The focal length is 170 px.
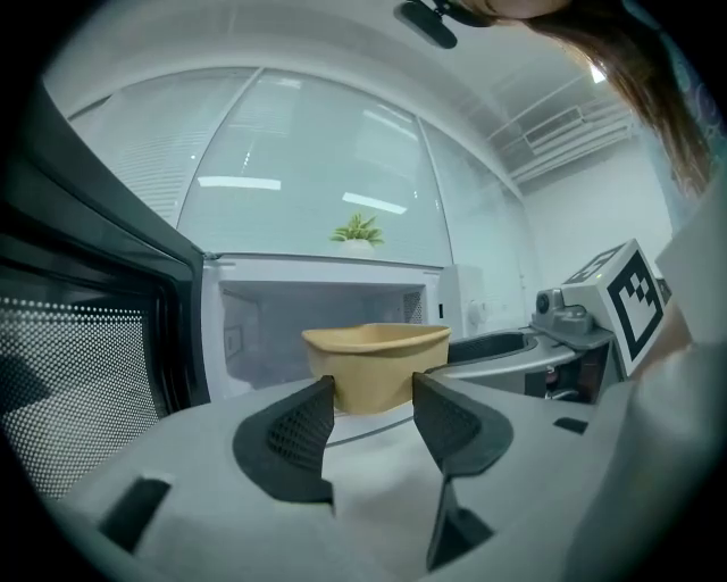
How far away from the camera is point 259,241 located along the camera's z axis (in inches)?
16.54

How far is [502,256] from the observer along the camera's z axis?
1.086 m

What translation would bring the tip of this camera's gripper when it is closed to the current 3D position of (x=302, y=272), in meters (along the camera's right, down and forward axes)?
(-0.082, -0.075, 0.075)

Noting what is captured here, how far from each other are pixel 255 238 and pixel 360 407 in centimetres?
50.1

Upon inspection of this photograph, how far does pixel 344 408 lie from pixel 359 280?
14.9 cm

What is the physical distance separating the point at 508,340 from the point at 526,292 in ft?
5.843

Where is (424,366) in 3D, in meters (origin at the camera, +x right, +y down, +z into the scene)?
(0.034, 0.047, 0.099)

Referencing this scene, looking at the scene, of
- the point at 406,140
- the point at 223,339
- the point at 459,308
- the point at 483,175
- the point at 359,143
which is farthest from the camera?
the point at 483,175

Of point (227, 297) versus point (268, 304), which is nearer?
point (227, 297)

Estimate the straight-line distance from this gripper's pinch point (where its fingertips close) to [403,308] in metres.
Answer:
0.211

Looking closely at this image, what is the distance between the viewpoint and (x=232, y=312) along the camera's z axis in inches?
7.69

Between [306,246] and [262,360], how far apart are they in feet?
1.082

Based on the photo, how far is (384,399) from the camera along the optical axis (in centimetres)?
9.1

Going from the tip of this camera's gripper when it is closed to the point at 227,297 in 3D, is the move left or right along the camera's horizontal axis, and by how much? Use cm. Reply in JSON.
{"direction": "left", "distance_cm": 17.8}

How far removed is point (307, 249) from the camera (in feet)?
1.563

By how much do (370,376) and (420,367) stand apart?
3.2 cm

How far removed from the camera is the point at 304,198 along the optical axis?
1.615 ft

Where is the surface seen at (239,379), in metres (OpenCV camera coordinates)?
(-0.224, 0.152, 0.236)

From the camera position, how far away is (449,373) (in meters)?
0.094

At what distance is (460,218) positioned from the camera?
867 millimetres

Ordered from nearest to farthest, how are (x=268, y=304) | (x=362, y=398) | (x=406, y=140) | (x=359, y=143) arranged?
(x=362, y=398), (x=268, y=304), (x=359, y=143), (x=406, y=140)

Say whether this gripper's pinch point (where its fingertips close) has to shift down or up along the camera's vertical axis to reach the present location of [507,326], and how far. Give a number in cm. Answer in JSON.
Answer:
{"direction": "down", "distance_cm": 19.4}

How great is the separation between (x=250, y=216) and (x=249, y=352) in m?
0.372

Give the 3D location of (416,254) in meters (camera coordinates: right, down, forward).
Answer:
(0.191, -0.151, 0.665)

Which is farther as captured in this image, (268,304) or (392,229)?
(392,229)

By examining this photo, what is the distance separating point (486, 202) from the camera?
111.3cm

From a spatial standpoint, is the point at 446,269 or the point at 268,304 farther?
the point at 268,304
